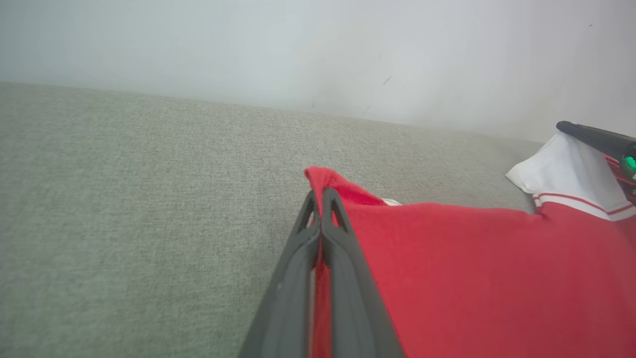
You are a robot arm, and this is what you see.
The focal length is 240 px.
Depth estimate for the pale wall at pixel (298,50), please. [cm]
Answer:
36.4 cm
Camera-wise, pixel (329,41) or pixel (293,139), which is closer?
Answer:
pixel (293,139)
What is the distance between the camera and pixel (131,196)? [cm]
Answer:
13.8 cm
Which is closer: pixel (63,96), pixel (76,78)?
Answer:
pixel (63,96)
